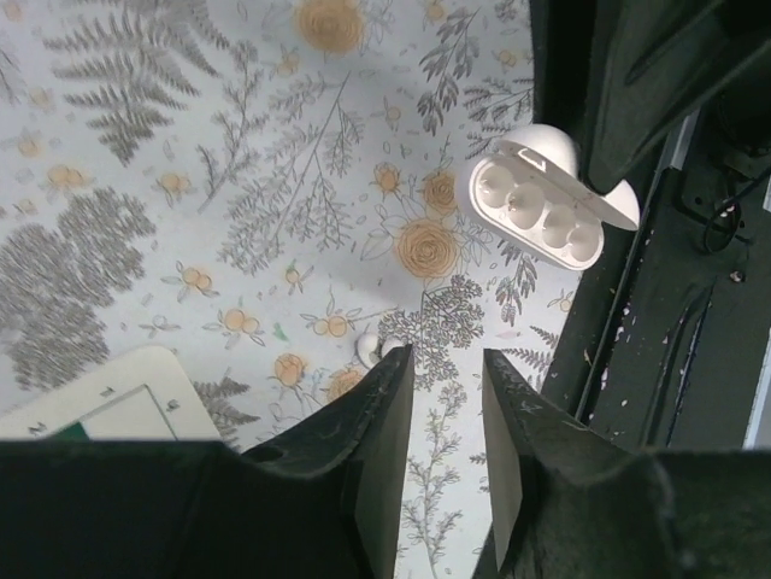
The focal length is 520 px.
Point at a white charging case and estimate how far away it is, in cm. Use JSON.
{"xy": [519, 192], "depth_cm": 18.8}
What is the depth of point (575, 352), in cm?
36.1
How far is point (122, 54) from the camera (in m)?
0.323
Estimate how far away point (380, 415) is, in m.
0.093
